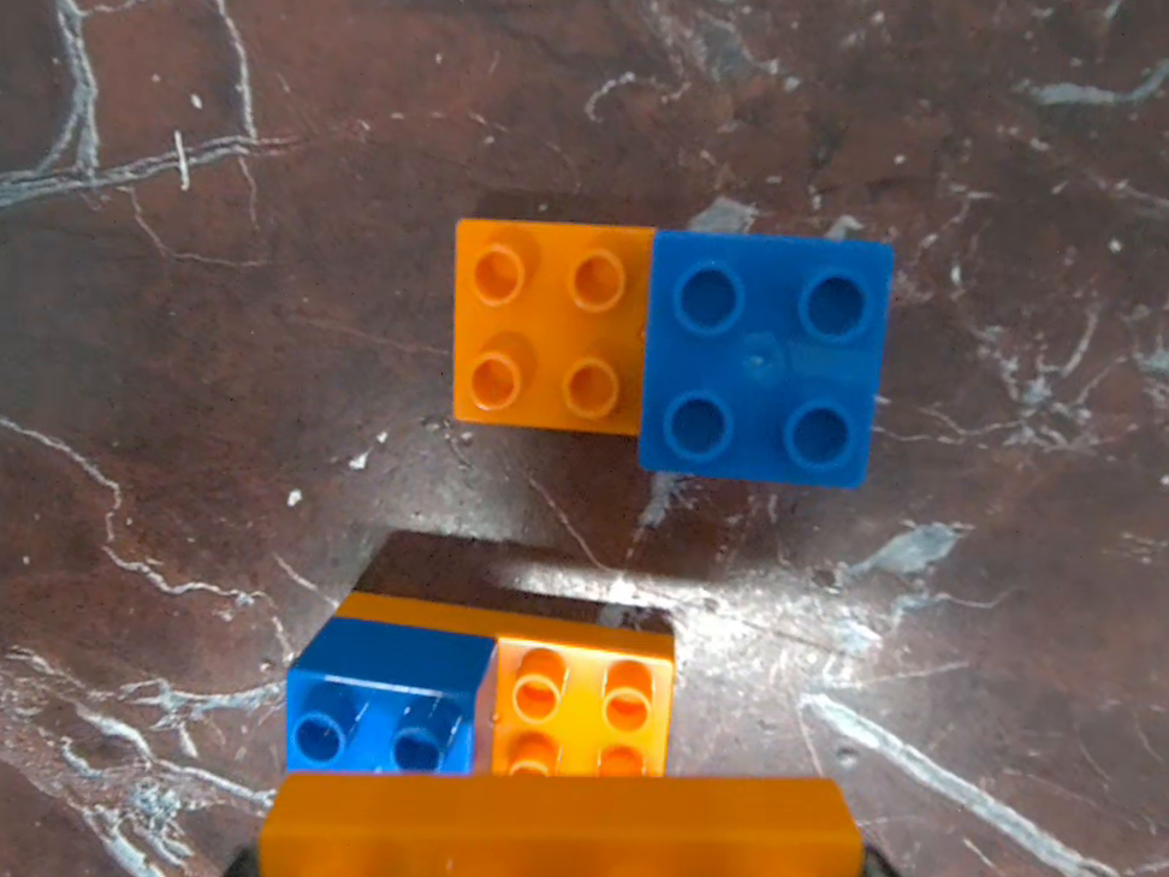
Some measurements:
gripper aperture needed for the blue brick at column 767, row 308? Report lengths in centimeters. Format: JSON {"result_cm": 3.2}
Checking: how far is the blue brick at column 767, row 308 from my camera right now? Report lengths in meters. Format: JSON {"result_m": 0.109}
